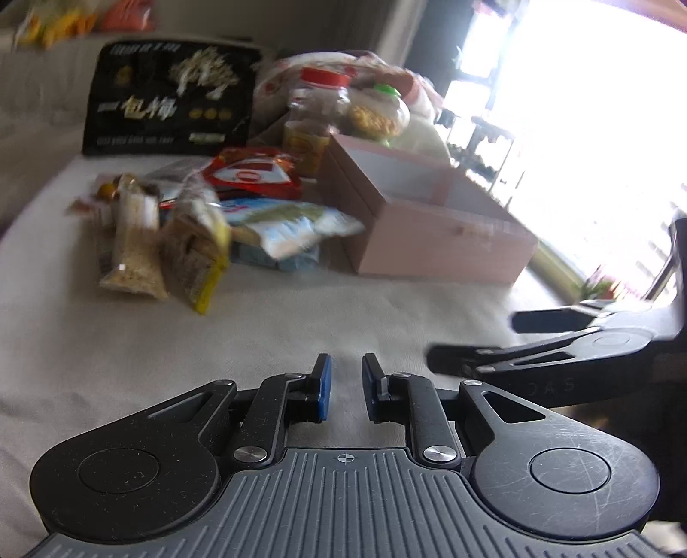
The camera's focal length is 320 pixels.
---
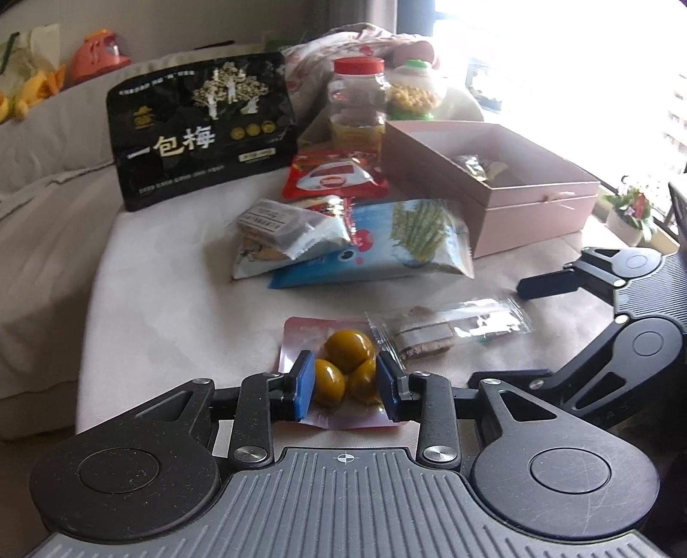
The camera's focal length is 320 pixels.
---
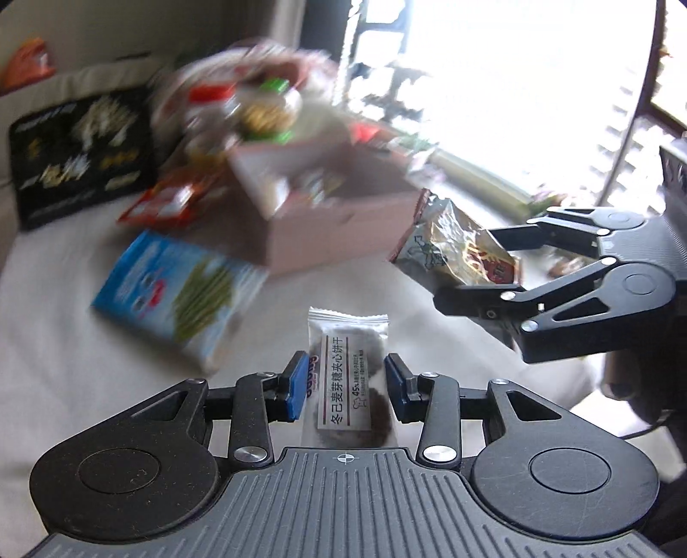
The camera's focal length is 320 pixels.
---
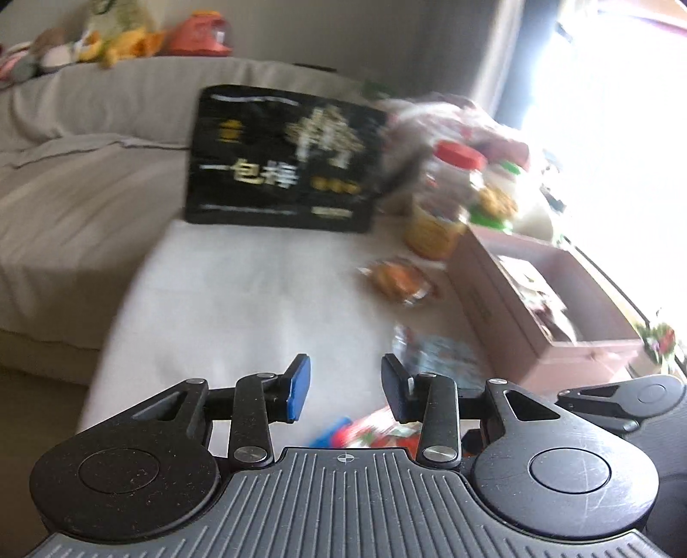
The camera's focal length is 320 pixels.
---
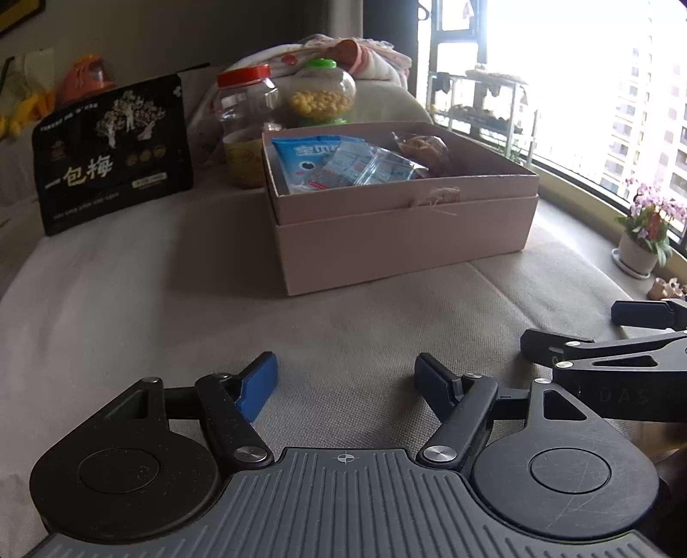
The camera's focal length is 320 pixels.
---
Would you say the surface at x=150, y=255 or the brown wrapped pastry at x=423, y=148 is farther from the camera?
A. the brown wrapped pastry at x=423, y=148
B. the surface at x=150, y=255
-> A
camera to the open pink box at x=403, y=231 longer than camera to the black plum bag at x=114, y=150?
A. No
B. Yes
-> A
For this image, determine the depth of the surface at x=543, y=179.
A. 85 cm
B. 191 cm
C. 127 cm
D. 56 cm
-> B
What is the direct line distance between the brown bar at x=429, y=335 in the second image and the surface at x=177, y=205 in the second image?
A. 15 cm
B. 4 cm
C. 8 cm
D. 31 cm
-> D
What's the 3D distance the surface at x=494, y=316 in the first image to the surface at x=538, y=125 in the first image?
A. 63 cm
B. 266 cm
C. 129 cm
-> B
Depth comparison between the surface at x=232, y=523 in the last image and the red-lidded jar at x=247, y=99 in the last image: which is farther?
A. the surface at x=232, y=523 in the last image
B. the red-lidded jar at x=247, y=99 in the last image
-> B
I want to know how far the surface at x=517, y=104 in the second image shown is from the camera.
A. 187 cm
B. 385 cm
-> A
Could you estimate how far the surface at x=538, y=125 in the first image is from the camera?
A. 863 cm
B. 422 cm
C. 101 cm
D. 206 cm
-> D
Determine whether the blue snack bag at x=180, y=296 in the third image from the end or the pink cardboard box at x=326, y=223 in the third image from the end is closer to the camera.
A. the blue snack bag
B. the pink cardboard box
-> A
